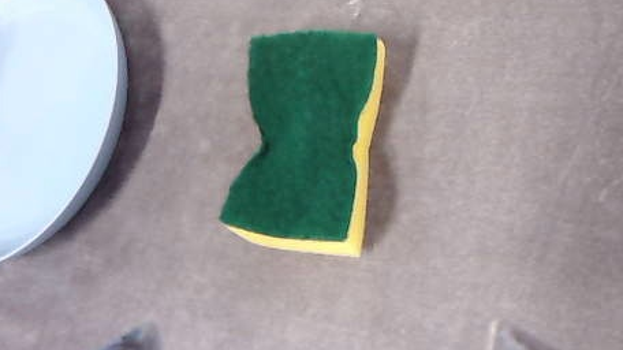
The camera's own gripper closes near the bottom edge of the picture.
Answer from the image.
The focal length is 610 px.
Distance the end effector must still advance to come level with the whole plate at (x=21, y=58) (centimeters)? About 30.3 cm along the axis.
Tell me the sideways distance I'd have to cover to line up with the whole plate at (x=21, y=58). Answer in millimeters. 201 mm to the left.
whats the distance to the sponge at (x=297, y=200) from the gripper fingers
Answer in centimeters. The gap is 15.2 cm.
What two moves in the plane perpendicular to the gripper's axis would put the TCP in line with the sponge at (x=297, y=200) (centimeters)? It's 1.4 cm to the left and 2.1 cm down in the gripper's frame.
